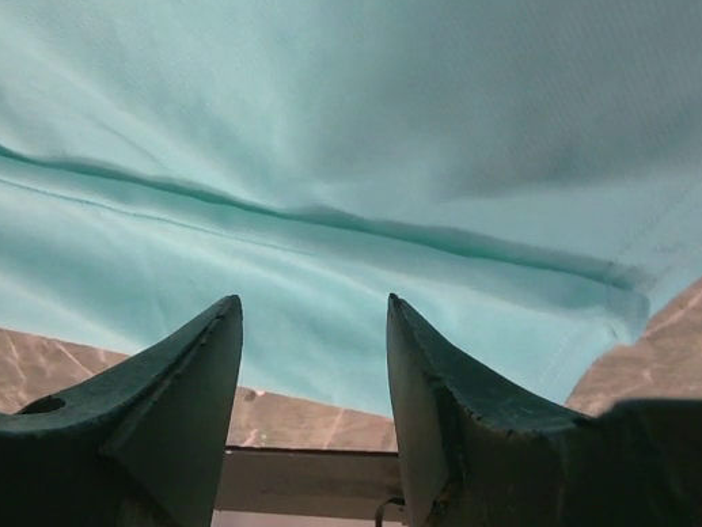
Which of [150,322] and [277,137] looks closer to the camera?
[277,137]

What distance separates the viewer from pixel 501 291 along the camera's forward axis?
19.8cm

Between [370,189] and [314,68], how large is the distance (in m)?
0.044

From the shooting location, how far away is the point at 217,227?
0.188 meters

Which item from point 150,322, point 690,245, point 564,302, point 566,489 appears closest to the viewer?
point 566,489

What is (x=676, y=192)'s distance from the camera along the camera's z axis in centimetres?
15.7

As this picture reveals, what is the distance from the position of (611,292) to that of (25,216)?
0.708 feet

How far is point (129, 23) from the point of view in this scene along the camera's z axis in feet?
0.433

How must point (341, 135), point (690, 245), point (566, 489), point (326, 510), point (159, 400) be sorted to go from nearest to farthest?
1. point (566, 489)
2. point (159, 400)
3. point (341, 135)
4. point (690, 245)
5. point (326, 510)

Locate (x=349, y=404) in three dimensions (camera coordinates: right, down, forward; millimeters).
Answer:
(-1, 71, 273)

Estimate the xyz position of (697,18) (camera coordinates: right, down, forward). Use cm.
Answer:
(7.8, -5.5, 11.9)

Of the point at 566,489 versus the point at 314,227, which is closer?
the point at 566,489

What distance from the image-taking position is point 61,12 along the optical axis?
131 mm

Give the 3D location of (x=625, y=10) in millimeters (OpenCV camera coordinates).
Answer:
(62, -57, 119)

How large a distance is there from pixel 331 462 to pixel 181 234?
209 mm

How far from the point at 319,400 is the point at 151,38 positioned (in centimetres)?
19.4

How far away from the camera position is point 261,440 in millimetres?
332

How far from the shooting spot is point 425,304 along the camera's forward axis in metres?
0.209

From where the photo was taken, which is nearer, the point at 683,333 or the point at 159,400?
the point at 159,400

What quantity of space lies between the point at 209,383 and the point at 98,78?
0.094 metres

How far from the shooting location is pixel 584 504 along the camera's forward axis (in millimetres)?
41

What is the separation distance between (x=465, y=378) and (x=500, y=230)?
3.76 inches

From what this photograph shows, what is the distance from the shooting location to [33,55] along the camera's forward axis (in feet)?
0.463
